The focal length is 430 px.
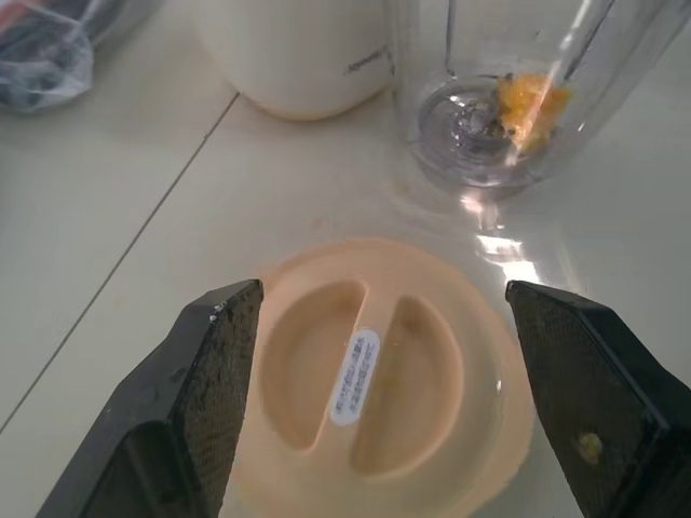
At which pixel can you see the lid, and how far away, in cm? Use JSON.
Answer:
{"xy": [379, 377], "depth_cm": 17.9}

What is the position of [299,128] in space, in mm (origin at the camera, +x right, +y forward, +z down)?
(-26, 272, -84)

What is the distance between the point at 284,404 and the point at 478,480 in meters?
0.080

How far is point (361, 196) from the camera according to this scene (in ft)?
0.804

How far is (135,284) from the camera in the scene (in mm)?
231

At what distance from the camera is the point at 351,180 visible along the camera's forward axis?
0.822 ft

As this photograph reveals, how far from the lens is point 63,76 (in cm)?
26.4

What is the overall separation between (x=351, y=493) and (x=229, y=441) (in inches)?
3.87

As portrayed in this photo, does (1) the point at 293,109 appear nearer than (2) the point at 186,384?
No

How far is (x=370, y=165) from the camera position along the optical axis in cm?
25.5

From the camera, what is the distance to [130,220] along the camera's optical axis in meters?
0.252

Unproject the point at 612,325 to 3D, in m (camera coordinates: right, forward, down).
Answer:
(0.046, 0.070, 0.011)

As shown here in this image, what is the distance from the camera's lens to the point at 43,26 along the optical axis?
0.871 ft

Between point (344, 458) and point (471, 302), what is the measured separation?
0.085 metres

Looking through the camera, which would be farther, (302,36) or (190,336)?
(302,36)

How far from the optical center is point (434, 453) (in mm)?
160

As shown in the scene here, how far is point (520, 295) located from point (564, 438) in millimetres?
30

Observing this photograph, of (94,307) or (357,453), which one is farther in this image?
(94,307)
